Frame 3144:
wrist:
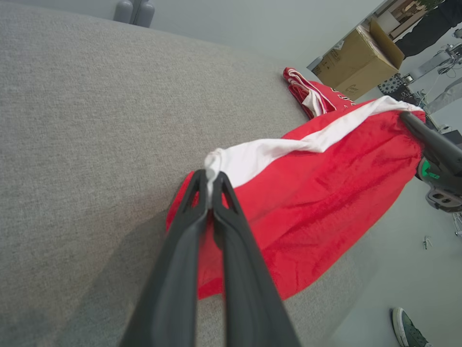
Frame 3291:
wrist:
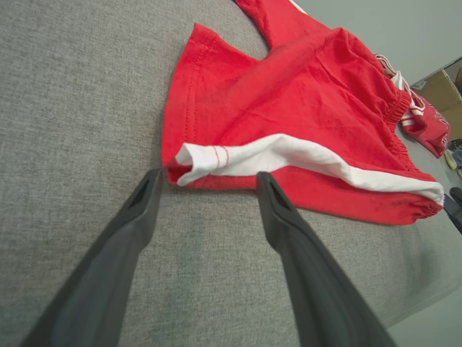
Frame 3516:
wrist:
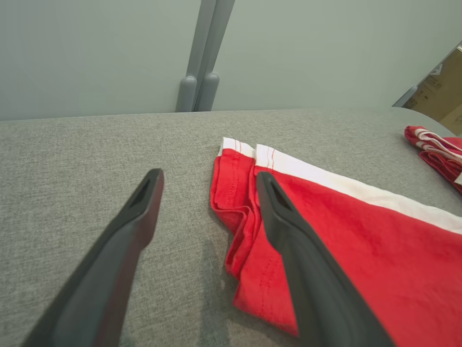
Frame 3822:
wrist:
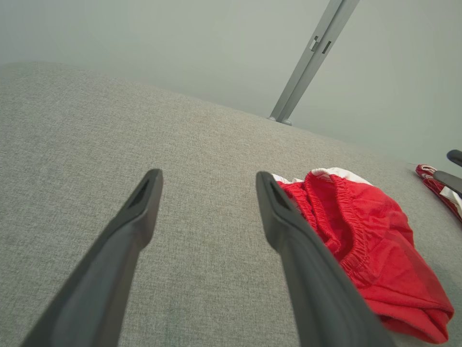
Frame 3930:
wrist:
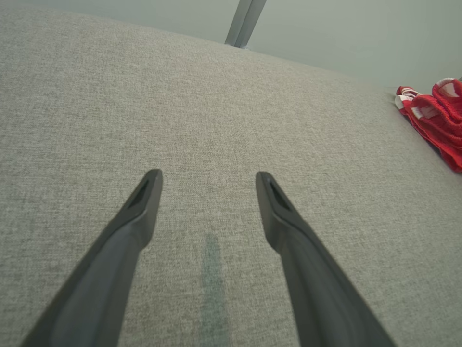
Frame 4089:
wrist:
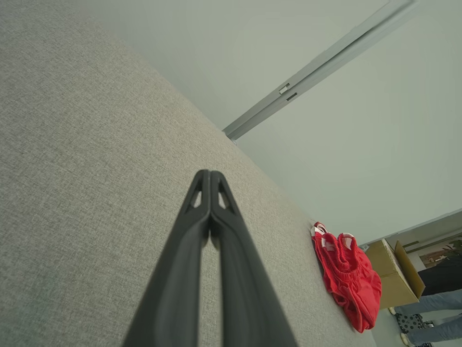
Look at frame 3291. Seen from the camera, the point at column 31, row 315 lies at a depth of 7.8 centimetres.
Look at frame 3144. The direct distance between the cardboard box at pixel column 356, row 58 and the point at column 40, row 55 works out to 115.6 centimetres.
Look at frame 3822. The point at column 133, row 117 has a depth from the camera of 29.0 centimetres.
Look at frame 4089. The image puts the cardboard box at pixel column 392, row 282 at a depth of 110.7 centimetres.
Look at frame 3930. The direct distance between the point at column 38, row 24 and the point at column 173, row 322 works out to 27.1 centimetres.
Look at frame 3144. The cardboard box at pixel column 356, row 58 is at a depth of 102.6 centimetres.
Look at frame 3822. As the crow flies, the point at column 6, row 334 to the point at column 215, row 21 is 62.1 centimetres.
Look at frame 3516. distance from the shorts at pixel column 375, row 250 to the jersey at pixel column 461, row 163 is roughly 19.3 centimetres
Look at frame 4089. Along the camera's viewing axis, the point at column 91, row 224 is 16.3 centimetres out.
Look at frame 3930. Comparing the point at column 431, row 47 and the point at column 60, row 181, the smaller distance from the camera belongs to the point at column 60, row 181.
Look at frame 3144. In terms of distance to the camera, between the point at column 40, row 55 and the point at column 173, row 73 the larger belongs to the point at column 173, row 73.
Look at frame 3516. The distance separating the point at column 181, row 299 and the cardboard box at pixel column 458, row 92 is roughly 110.8 centimetres.
